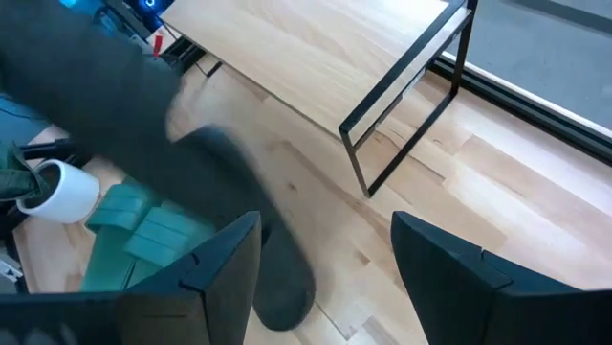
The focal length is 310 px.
Report the depth value at the spot at <273, 144>. -> Roughly 20.1 inches
What is the depth value of the spot at <493, 153>? -> Roughly 16.0 inches
Along the viewing direction, how far away is the spot at <341, 302>? -> Roughly 15.2 inches
